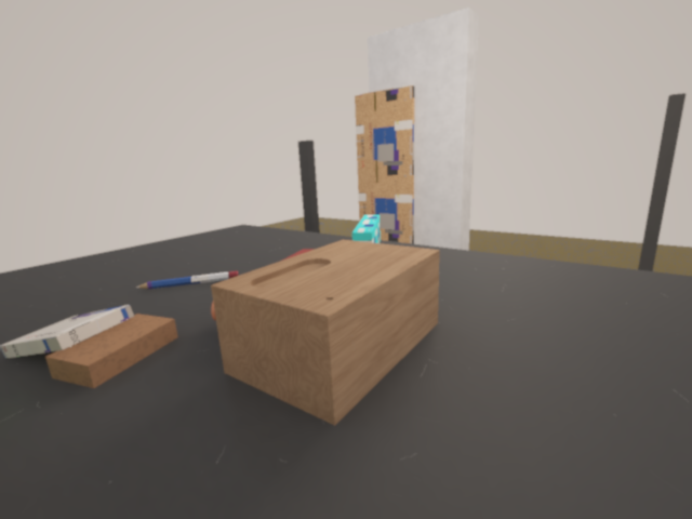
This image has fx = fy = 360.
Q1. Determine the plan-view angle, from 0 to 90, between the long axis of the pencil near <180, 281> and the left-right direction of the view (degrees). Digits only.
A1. 16

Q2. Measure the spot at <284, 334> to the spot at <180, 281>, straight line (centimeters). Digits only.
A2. 32

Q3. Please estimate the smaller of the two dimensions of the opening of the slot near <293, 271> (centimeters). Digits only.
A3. 3

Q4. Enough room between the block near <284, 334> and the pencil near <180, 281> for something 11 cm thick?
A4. yes

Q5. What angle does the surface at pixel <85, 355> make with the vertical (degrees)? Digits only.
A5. 90

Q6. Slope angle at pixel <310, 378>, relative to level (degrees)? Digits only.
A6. 90

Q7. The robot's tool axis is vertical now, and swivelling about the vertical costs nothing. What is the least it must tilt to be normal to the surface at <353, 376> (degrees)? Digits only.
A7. 90

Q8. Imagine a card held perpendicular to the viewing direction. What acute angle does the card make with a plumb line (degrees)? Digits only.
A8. 16

